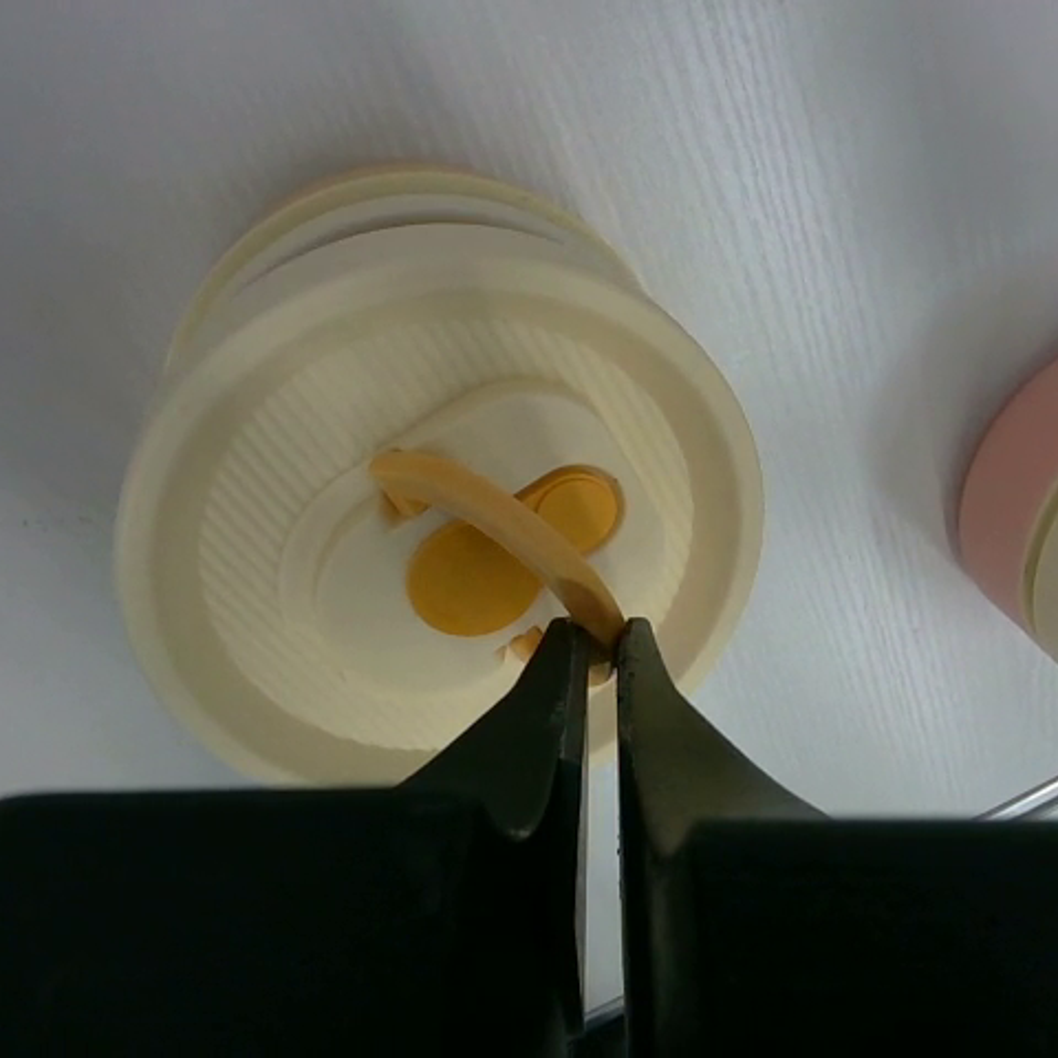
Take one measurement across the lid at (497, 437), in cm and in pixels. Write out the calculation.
Real size ≈ 11.0 cm
Edges: (115, 556), (717, 370)
Apparent size = √((717 − 115)² + (556 − 370)²) = 630 px
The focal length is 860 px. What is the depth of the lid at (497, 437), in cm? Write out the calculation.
Distance from the camera = focal length × real size / apparent size = 860 × 11.0 / 630 = 15.0 cm
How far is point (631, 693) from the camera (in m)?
0.11
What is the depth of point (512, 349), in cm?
14.9
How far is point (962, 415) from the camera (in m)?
0.28
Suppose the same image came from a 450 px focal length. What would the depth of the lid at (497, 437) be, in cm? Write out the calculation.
Distance from the camera = focal length × real size / apparent size = 450 × 11.0 / 630 = 7.9 cm
